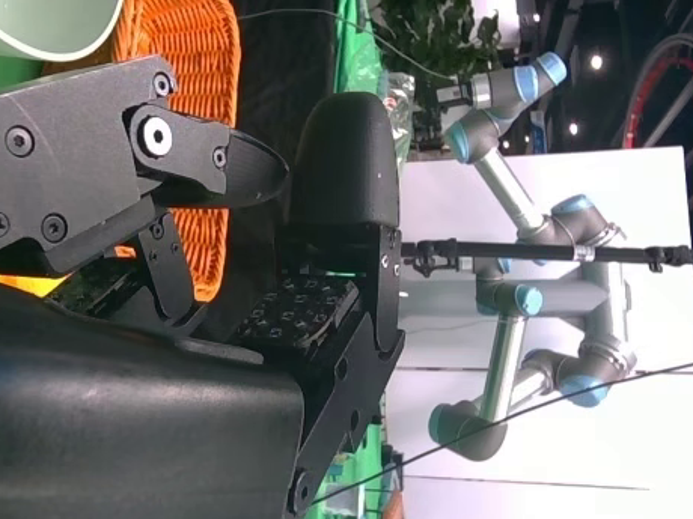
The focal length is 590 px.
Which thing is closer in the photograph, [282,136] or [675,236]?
[282,136]

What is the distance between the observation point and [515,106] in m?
1.217

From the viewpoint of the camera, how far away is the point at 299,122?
1023 millimetres

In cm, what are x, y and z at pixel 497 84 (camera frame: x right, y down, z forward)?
(30.4, -35.3, 118.6)

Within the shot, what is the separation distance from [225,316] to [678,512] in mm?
1417

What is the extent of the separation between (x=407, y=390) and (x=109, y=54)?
59.89 inches

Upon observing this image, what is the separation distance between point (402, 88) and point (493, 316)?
589 millimetres

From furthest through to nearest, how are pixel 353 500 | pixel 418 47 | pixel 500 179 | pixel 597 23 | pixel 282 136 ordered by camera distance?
pixel 597 23 → pixel 418 47 → pixel 500 179 → pixel 282 136 → pixel 353 500

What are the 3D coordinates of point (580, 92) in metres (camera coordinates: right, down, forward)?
(1.925, -1.381, 4.872)

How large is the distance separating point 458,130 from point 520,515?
42.14 inches

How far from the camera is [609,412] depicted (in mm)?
1687

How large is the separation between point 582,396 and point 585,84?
158.58 inches

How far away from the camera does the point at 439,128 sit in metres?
1.436

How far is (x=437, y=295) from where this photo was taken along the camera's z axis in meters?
1.588

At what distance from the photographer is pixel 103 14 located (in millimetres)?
324

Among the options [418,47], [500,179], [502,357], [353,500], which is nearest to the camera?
[353,500]

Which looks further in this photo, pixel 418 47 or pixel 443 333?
pixel 418 47

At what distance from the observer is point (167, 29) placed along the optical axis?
1.730 ft

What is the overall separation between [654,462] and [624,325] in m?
0.428

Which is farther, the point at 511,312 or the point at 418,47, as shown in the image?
the point at 418,47

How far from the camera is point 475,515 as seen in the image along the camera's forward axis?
1.653 meters

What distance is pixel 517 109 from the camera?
123.4 centimetres

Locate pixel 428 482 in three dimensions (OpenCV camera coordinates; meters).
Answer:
(0.233, 0.639, 1.695)
